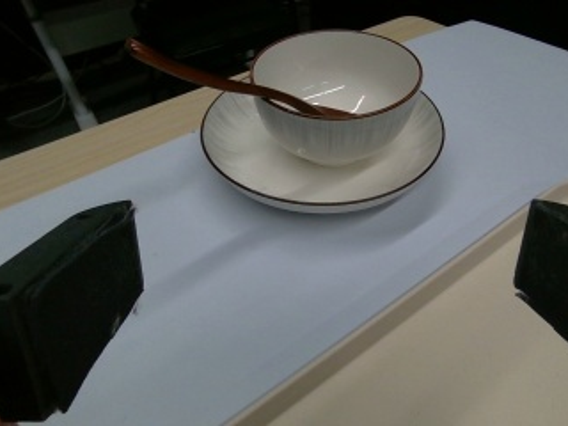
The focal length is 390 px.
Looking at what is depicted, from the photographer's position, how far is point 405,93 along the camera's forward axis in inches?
10.44

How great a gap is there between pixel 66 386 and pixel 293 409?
0.458 ft

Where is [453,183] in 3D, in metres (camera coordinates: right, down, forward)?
(0.126, -0.022, 0.280)

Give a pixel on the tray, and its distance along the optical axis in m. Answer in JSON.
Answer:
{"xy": [458, 354], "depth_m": 0.194}

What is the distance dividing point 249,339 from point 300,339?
1.11 inches

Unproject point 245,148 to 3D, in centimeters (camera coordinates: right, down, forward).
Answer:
(-3.0, -5.1, 30.8)

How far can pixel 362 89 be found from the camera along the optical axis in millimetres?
295

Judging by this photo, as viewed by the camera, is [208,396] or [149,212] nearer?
[208,396]

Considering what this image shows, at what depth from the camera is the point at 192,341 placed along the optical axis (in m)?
0.213

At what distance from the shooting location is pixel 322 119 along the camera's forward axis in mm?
222

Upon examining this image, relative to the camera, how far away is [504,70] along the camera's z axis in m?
0.386

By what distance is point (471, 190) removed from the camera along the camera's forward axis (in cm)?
27.4

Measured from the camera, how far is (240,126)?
318mm

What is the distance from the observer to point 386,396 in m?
0.183

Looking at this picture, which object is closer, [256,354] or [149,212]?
[256,354]

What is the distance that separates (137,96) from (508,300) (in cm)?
165.8

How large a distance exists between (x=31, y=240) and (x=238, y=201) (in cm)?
14.4

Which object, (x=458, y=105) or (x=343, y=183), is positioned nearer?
(x=343, y=183)

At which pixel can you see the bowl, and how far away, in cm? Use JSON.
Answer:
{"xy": [338, 87], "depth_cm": 30.1}
